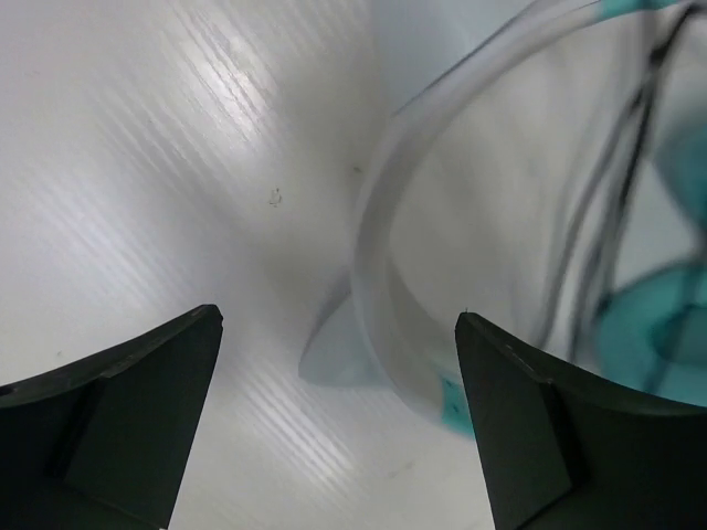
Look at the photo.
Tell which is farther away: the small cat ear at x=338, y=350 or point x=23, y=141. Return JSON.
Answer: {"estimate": "small cat ear at x=338, y=350"}
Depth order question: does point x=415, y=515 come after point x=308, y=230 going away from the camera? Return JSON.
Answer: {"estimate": true}
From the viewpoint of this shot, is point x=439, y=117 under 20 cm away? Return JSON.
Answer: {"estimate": true}
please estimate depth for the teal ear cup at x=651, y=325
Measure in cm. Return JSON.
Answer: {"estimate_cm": 19.6}
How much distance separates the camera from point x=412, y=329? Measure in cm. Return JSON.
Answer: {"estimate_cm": 19.7}
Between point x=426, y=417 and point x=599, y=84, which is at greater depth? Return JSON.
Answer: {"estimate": "point x=426, y=417"}
